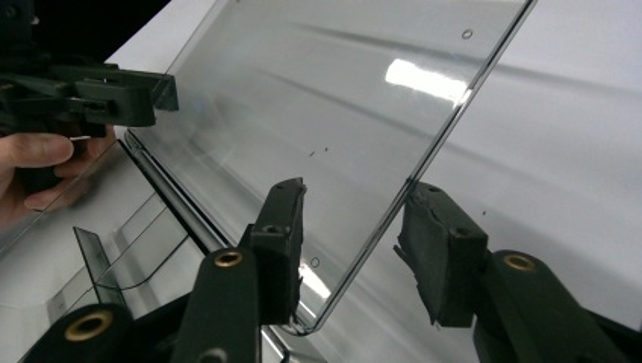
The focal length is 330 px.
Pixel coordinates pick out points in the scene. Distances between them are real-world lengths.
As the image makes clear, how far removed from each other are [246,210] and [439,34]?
0.160 meters

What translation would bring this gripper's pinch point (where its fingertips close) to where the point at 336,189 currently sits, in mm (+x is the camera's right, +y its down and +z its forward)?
(0, -2, 61)

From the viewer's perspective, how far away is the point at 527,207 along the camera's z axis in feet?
0.429

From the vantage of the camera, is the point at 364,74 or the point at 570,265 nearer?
the point at 570,265

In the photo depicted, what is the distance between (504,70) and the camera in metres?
0.170

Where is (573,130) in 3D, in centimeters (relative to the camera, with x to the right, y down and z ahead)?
(10.8, -2.2, 13.9)

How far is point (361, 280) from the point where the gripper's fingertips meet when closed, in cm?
4.8

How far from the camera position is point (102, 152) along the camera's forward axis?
0.251 metres

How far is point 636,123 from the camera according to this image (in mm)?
131

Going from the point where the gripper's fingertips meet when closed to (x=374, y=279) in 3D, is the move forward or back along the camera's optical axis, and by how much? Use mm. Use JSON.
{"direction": "forward", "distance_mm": 28}

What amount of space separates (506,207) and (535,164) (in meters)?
0.024

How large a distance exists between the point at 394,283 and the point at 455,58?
13.2 cm

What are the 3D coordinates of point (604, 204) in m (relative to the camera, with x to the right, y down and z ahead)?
(0.105, 0.009, 0.121)

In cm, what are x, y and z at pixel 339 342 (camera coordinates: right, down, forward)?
(0.8, 6.6, 13.3)

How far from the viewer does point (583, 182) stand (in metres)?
0.127

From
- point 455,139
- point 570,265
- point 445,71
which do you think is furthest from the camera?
point 445,71

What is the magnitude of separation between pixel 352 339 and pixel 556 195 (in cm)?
9.9

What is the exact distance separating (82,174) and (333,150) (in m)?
0.199

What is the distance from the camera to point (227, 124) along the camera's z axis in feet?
0.806

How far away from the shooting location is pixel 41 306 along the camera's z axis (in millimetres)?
221

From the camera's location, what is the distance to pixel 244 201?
0.196 meters

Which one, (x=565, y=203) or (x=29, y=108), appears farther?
(x=29, y=108)

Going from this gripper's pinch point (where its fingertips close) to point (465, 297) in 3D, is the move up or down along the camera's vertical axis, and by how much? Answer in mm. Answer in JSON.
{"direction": "down", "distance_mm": 19}

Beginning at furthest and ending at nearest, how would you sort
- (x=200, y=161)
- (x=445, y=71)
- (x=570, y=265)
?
(x=200, y=161) → (x=445, y=71) → (x=570, y=265)

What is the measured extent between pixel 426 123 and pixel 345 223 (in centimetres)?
6.7

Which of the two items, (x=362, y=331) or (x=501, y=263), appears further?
(x=362, y=331)

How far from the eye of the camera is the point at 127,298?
187 mm
